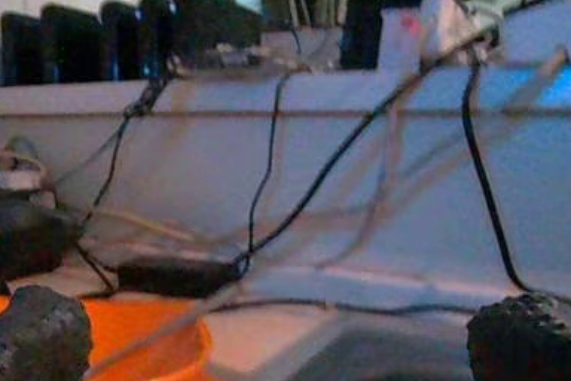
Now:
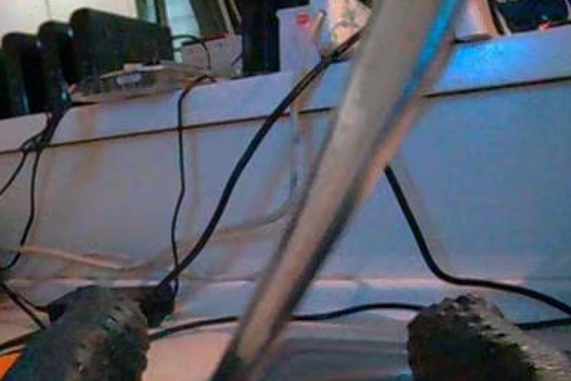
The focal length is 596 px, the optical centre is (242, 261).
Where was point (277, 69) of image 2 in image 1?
[375, 67]
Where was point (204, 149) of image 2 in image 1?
[293, 134]
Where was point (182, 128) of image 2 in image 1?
[277, 113]
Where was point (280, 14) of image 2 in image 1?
[385, 14]
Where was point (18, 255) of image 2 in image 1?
[89, 215]
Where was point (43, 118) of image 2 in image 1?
[139, 86]
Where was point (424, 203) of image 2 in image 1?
[507, 214]
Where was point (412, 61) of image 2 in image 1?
moved
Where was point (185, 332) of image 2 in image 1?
[252, 309]
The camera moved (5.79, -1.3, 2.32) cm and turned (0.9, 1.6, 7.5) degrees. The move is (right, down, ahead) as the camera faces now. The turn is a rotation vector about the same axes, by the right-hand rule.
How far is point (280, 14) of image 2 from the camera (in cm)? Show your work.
Same point in image 1: (385, 14)
Lens distortion: small
Without the rotation = (385, 14) rotated by (-0.9, -1.6, -7.5) degrees = (334, 11)
Parallax in x = 334 - 280 = 54 px
Pixels from centre = 334 - 242 = 92 px
Depth = (focal length · move right - pixels from centre · move ahead) / parallax = (596 · 5.79 - 92 · 2.32) / 54 = (3450.84 - 213.44) / 54 = 3237.4 / 54 = 60.0 cm
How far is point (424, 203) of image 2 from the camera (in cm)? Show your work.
Same point in image 1: (507, 214)
Lens distortion: small
Without the rotation = (507, 214) rotated by (-0.9, -1.6, -7.5) degrees = (479, 191)
Parallax in x = 479 - 424 = 55 px
Pixels from centre = 479 - 242 = 237 px
Depth = (focal length · move right - pixels from centre · move ahead) / parallax = (596 · 5.79 - 237 · 2.32) / 55 = (3450.84 - 549.84) / 55 = 2901 / 55 = 52.7 cm
